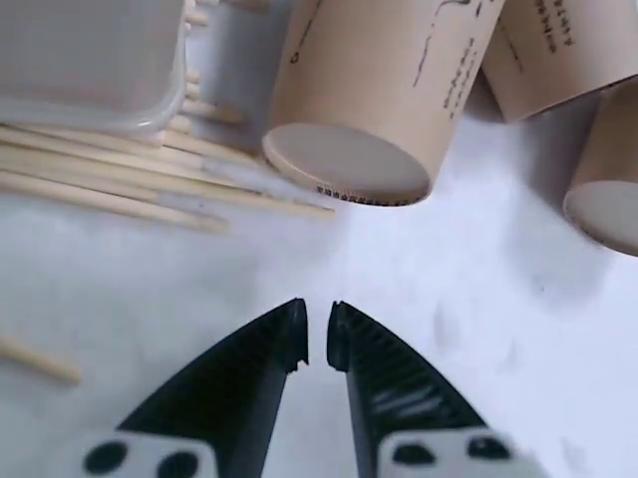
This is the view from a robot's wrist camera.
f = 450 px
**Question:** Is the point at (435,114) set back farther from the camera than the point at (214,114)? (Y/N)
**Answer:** N

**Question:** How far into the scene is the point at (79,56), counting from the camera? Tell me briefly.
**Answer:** About 11cm.

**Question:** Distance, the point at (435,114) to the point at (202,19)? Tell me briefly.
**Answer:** I get 10cm.

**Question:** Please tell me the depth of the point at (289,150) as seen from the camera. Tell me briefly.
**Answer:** The depth is 14cm.

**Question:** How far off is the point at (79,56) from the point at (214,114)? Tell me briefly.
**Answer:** Straight line: 5cm.

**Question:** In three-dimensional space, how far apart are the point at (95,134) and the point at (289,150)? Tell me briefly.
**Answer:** ~6cm

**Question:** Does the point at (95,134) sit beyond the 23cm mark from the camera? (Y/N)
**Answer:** N

